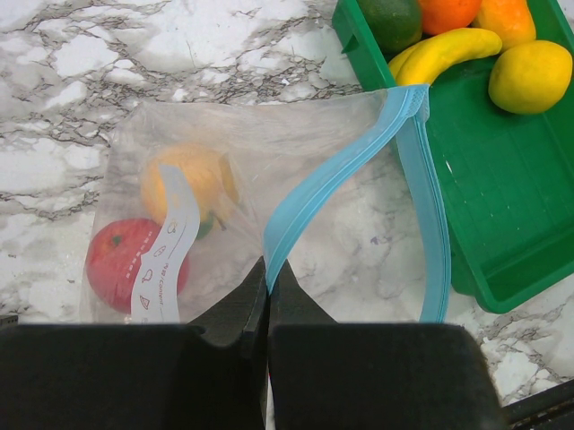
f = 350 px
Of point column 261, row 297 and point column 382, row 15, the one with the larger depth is point column 382, row 15.
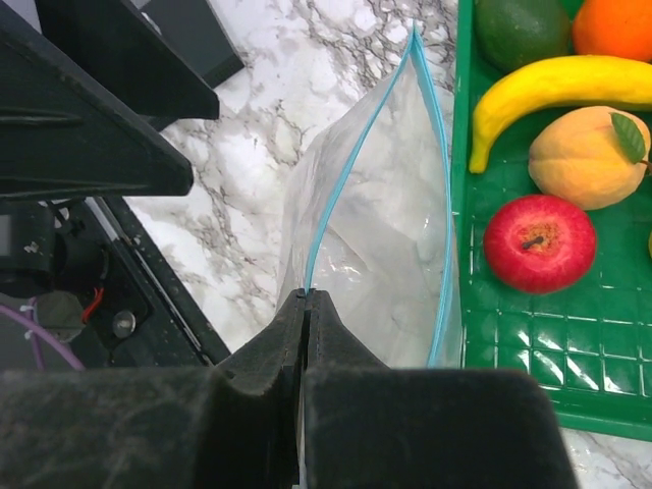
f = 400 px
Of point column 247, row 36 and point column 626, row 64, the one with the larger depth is point column 247, row 36.
